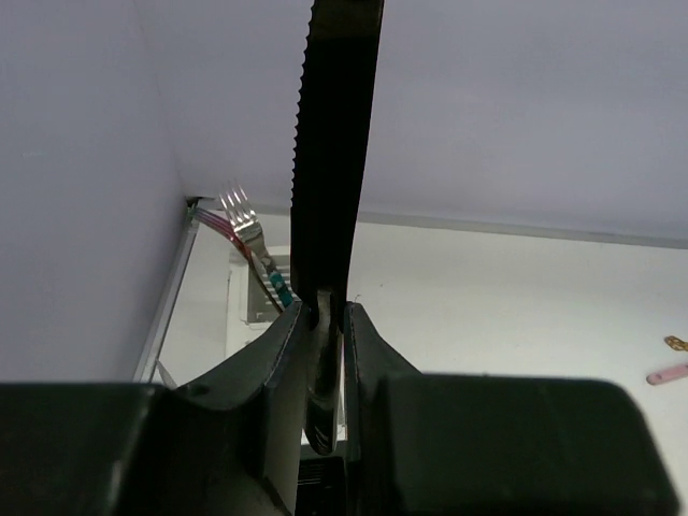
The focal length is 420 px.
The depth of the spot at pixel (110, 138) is 39.4 cm.
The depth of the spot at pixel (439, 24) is 43.3 cm.
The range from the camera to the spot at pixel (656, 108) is 49.9 cm.
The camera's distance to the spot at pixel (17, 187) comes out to 28.0 cm.
